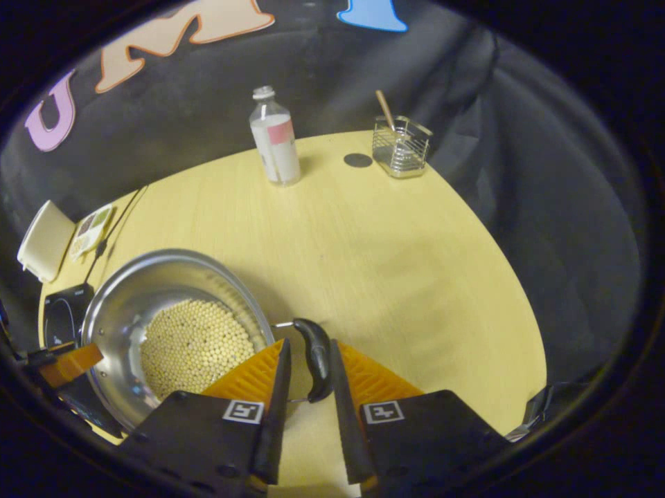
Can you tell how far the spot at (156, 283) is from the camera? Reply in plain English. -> Relative to the camera, the spot at (156, 283) sits at a depth of 20.4 centimetres.
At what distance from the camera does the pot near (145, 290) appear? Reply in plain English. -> From the viewpoint of this photo, the pot near (145, 290) is 20.0 centimetres away.
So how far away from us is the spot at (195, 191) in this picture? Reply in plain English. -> The distance between the lens and the spot at (195, 191) is 37.2 centimetres.
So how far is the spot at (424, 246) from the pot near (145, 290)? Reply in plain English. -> Going straight from the spot at (424, 246) to the pot near (145, 290) covers 38.0 centimetres.
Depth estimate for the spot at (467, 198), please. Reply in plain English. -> Measured from the camera, the spot at (467, 198) is 68.5 centimetres away.
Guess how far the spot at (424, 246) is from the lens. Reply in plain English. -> The camera sees the spot at (424, 246) at a depth of 29.2 centimetres.
